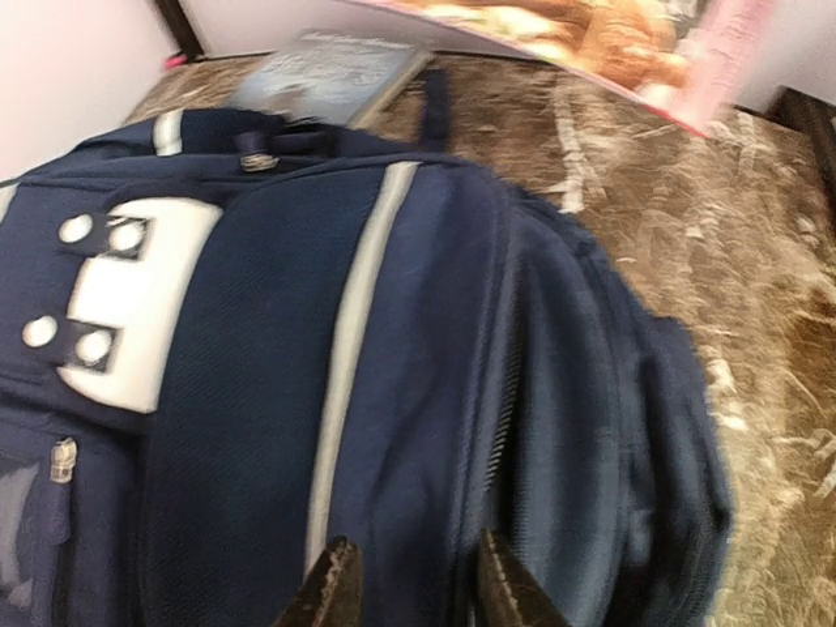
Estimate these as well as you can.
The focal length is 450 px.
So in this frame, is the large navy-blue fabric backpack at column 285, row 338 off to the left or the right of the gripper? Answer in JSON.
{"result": "left"}

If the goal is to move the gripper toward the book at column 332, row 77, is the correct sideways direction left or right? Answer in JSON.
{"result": "left"}

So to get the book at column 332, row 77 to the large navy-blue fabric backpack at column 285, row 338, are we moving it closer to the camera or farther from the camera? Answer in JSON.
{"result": "closer"}

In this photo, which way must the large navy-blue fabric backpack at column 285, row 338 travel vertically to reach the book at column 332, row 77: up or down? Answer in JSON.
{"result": "up"}

